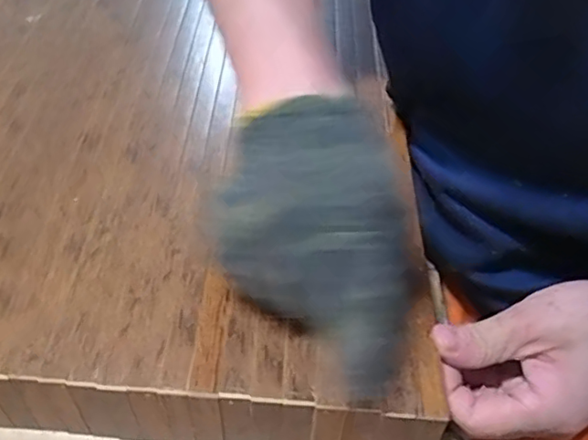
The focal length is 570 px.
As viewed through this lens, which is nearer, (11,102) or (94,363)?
(94,363)

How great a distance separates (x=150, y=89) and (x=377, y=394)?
31.1cm

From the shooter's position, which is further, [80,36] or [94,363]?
[80,36]

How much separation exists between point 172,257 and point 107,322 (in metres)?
0.057

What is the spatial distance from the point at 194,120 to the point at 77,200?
0.113 m

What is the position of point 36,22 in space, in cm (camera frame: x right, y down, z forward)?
(-24.8, -18.8, 54.2)

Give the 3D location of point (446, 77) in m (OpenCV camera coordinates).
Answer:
(0.082, -0.078, 0.345)

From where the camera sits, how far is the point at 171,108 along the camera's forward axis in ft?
1.467

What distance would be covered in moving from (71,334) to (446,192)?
0.244 m

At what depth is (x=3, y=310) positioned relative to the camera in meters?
0.301

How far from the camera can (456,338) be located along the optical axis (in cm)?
30.7

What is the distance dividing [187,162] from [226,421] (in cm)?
18.8

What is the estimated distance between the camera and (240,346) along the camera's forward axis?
29.2cm

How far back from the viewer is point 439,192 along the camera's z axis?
386 millimetres

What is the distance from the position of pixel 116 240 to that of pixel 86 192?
5.2 cm

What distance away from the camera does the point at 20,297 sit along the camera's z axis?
0.309 m

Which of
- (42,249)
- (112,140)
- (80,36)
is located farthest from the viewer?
(80,36)

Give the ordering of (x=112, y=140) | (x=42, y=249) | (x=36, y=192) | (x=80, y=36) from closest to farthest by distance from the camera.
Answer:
(x=42, y=249), (x=36, y=192), (x=112, y=140), (x=80, y=36)

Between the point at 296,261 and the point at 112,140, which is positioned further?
the point at 112,140

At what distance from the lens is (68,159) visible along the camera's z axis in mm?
395

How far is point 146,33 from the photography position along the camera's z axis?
536 millimetres

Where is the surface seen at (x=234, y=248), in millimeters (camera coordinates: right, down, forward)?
(-29, 14, 265)

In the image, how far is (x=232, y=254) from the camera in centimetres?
26.6
